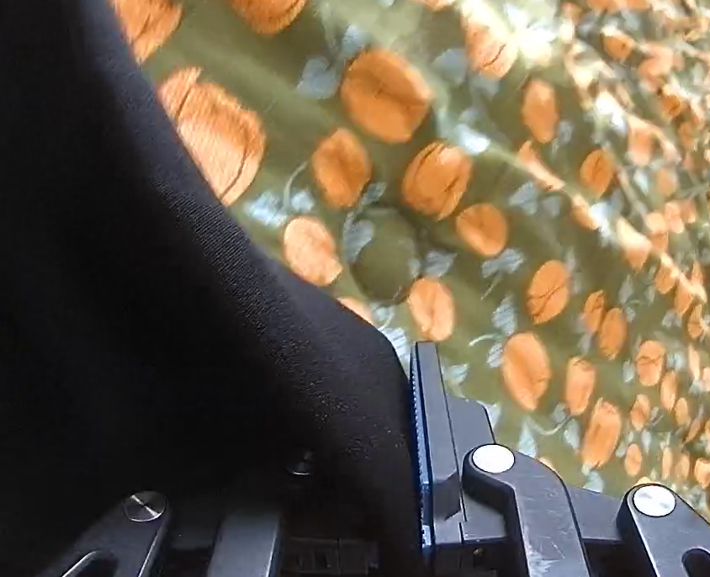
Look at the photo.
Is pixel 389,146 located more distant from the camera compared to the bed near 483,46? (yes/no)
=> No.
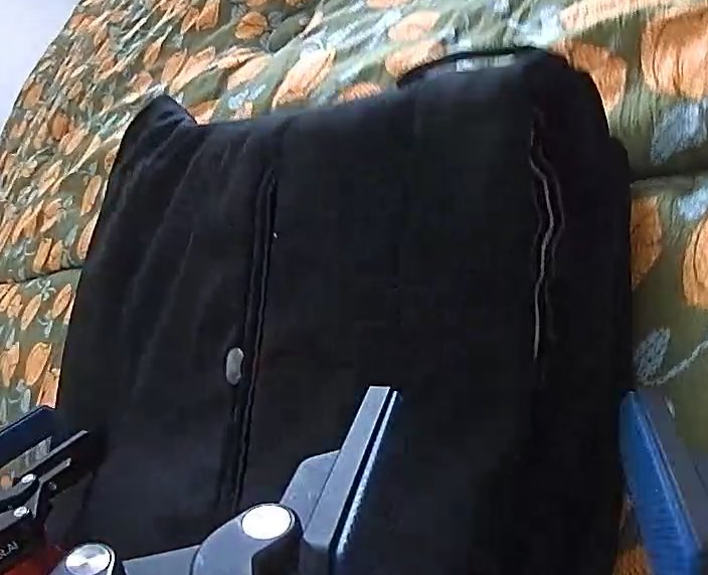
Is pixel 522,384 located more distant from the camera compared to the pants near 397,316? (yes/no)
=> No.
